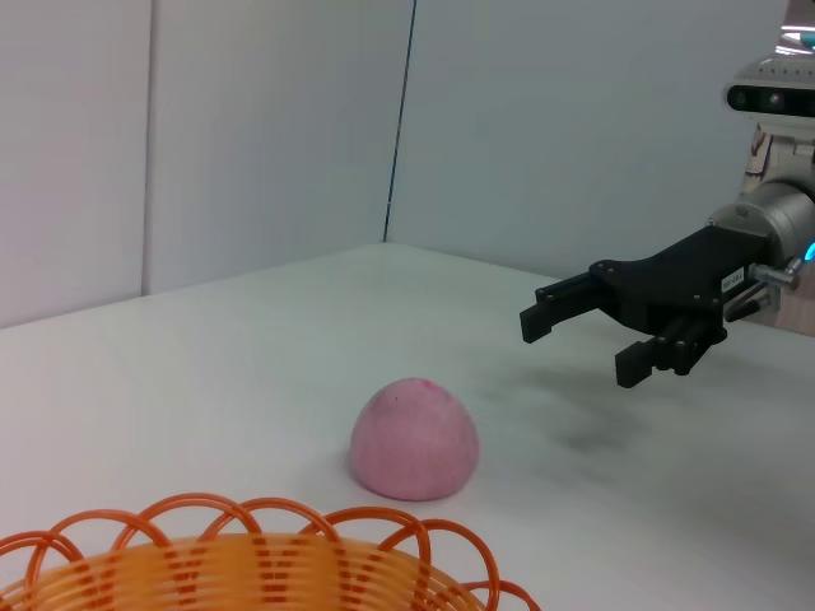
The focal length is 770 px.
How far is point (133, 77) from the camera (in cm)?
53.9
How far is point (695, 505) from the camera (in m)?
0.389
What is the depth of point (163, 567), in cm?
25.6
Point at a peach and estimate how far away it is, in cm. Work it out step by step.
Location: (417, 439)
Endpoints: (350, 439), (478, 439)
Span in pixels = 478 - 350 = 128 px
Actual span ≈ 6.0 cm
Distance = focal length × actual span / span in pixels = 770 × 6.0 / 128 = 36.1 cm
